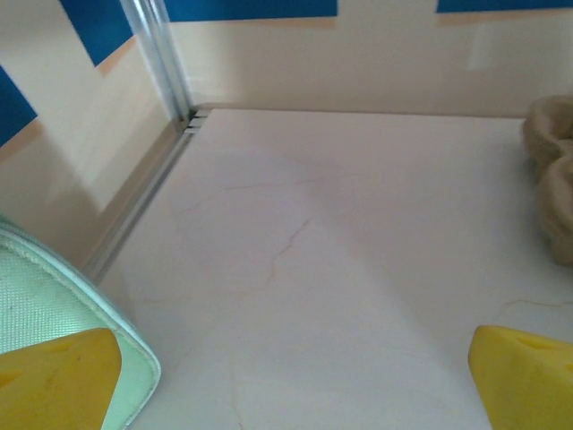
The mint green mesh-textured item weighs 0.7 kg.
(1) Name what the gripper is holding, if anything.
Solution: Nothing
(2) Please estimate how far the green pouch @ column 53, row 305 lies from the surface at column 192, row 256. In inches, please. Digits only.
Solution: 8.2
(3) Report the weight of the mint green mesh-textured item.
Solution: 0.7 kg
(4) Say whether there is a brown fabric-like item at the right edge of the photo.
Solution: Yes, a brown fabric-like item is partly visible at the right edge.
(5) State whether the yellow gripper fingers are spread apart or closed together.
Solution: Spread apart
